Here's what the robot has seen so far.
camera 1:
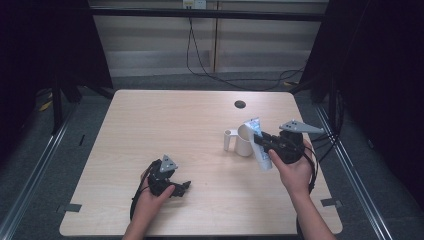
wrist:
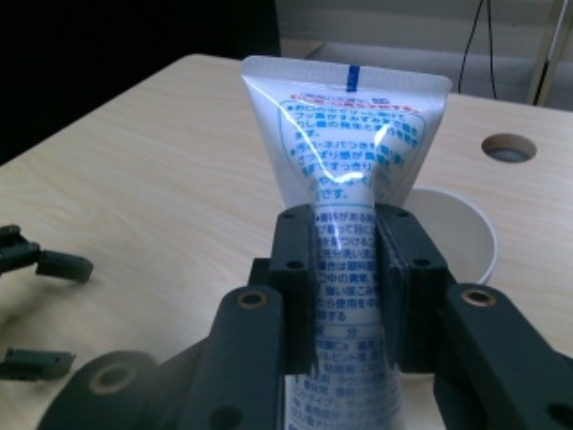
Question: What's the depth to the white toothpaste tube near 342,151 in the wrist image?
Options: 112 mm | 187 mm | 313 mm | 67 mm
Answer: 112 mm

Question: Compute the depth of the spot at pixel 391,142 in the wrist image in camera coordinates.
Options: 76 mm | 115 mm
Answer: 115 mm

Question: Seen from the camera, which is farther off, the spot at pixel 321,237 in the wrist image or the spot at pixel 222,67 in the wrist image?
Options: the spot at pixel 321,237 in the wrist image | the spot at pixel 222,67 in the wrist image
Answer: the spot at pixel 222,67 in the wrist image

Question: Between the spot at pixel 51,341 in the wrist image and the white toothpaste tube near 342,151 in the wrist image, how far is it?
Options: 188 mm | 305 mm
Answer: 305 mm

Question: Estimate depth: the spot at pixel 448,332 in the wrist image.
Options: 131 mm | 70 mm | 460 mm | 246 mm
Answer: 70 mm

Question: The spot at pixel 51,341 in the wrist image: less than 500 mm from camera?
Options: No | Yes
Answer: Yes

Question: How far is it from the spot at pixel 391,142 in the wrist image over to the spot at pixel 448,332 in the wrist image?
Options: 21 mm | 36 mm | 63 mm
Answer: 63 mm

